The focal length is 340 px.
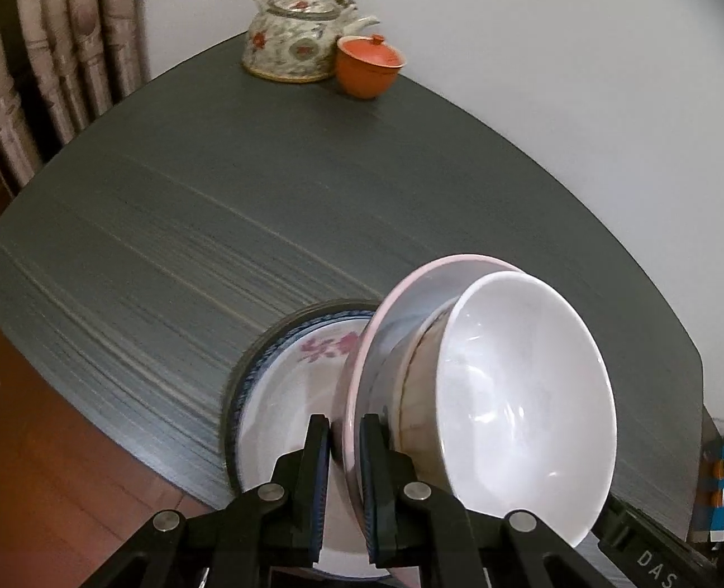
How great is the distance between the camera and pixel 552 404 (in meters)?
0.139

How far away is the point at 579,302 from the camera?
14.74 inches

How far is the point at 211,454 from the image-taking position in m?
0.197

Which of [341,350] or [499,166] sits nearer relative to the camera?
[341,350]

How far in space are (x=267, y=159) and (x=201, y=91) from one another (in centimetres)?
15.7

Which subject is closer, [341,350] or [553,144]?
[341,350]

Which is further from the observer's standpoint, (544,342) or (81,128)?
(81,128)

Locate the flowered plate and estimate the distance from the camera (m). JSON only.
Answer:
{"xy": [288, 382], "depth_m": 0.217}

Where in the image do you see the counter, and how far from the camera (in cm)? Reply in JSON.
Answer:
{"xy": [238, 209], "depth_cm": 28.2}

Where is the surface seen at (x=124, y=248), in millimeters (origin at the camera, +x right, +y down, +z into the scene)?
(-195, -43, 235)

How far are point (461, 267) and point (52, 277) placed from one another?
30.8cm

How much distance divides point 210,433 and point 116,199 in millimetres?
228

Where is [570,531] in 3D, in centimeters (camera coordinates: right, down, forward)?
(8.2, 8.7, 9.0)

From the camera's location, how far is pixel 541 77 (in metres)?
0.381

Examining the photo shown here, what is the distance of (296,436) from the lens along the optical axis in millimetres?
205

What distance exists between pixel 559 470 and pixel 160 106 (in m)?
0.482

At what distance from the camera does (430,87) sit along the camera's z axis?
47.6cm

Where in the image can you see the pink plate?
[377, 338]

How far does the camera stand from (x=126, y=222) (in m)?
0.245

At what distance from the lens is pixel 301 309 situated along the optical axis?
0.843 ft
